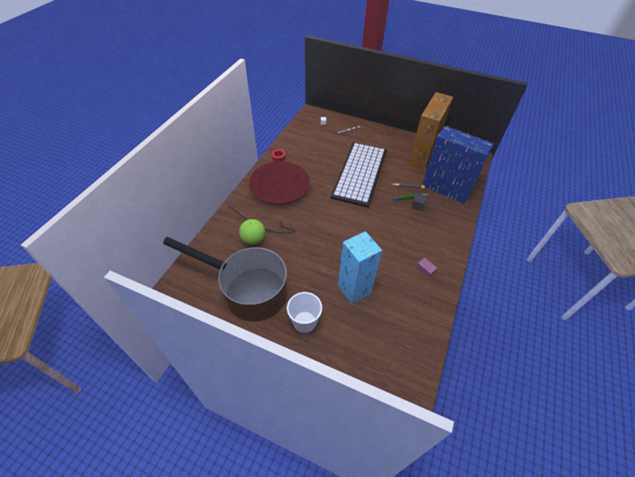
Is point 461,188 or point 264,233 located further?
point 461,188

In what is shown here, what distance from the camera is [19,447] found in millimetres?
1603

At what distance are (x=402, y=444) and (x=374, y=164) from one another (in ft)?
2.875

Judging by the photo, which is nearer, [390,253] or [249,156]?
[390,253]

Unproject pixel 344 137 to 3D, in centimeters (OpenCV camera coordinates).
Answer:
(10.2, -39.0, 145.9)

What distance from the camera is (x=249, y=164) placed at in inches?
75.58

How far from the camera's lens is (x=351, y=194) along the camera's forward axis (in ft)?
4.087

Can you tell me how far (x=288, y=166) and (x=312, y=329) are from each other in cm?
61.5

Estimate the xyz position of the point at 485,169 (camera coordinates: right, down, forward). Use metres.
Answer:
(0.601, -0.246, 1.356)

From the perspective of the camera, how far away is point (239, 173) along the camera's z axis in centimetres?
185.3

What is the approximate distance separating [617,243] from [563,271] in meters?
0.487

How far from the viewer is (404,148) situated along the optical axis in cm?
142.4

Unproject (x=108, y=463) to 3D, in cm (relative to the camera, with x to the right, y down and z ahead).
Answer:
(-86.9, 93.1, 157.3)

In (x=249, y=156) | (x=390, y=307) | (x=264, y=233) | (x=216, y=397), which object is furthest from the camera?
(x=249, y=156)

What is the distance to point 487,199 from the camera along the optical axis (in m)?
2.574

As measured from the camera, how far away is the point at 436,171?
1223mm

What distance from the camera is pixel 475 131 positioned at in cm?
141.0

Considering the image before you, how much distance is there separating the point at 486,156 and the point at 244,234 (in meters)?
0.731

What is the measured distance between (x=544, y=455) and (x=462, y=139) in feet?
4.667

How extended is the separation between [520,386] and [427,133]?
4.359 ft

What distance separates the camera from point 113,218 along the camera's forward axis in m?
1.192

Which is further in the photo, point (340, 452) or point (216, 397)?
point (216, 397)

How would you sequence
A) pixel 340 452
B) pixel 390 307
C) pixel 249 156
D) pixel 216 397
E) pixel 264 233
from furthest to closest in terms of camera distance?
pixel 249 156 → pixel 216 397 → pixel 340 452 → pixel 264 233 → pixel 390 307
